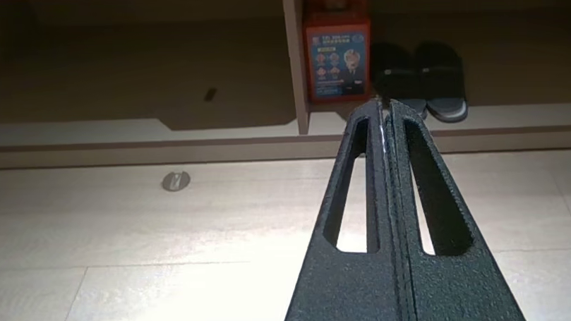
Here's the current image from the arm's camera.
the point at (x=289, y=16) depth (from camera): 0.769 metres
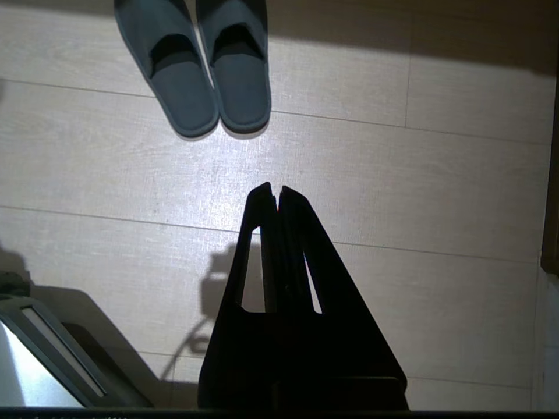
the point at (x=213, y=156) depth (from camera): 0.579 metres
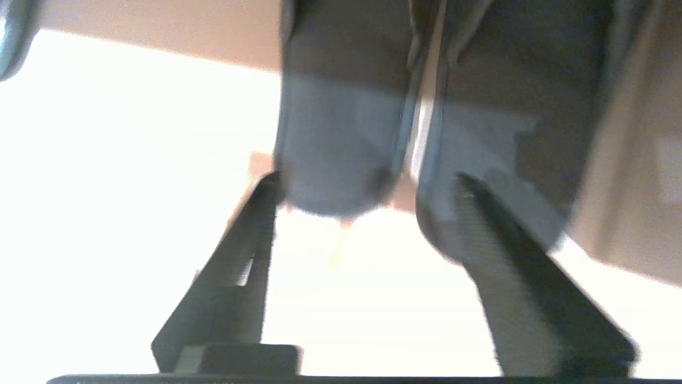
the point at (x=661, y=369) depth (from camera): 0.237 metres
